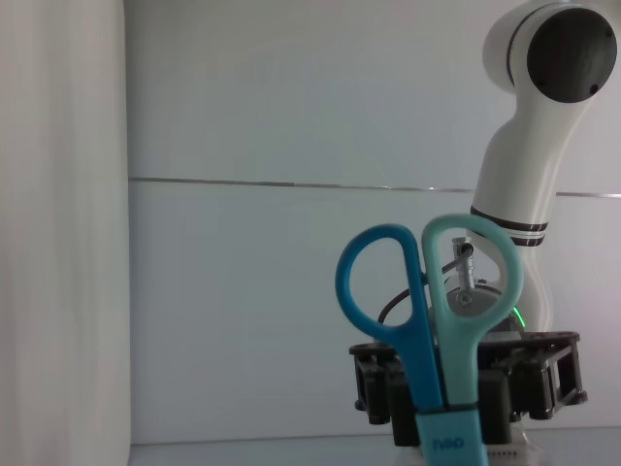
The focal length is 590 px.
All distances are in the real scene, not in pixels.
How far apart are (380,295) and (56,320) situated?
49.8 centimetres

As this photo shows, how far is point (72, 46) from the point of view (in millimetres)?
450

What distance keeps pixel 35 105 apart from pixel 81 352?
0.768 ft

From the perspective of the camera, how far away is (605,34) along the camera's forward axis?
1.277ft

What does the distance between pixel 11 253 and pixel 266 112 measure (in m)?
0.465

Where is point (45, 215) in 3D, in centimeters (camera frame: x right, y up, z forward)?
(-18.1, 1.3, 39.6)

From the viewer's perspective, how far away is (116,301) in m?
0.671

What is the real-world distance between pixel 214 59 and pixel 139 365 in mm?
424

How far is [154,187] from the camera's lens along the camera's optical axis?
76.1 centimetres

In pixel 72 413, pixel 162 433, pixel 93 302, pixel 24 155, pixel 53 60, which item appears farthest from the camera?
pixel 162 433

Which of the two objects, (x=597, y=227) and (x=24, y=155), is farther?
(x=597, y=227)

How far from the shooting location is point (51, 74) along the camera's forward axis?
15.78 inches

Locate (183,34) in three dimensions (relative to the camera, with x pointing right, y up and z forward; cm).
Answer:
(-16.1, 24.2, 71.5)

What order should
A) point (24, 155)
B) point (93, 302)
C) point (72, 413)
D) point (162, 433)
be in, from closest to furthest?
1. point (24, 155)
2. point (72, 413)
3. point (93, 302)
4. point (162, 433)

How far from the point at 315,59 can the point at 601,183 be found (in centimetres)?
44.4

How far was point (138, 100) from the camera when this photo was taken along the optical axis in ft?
2.392

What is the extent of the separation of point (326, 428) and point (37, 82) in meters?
0.670

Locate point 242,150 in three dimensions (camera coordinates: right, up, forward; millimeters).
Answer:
(-98, 109, 763)

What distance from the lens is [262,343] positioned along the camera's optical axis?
836 millimetres

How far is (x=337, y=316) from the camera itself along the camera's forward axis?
841 millimetres

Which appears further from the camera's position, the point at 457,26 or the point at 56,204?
the point at 457,26

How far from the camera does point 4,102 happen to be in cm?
31.7

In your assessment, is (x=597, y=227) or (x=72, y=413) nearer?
(x=72, y=413)
